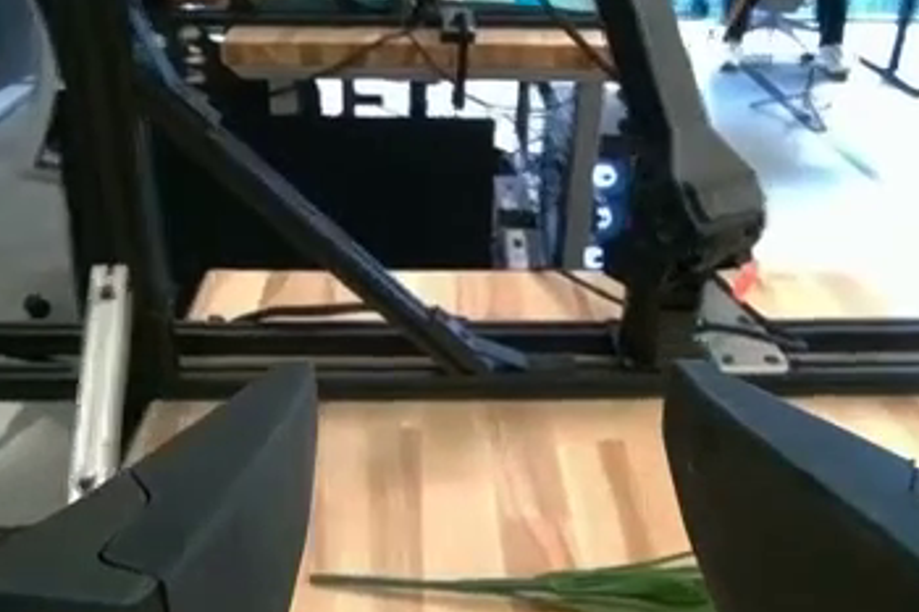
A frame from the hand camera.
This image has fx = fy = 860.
the green stem located at <573, 581> horizontal side vs hand	Right
jaw tips to the green stem located at <573, 581> forward along the approach axis	26.2 centimeters
gripper-frame up/down to the green stem located at <573, 581>	25.9 centimeters down
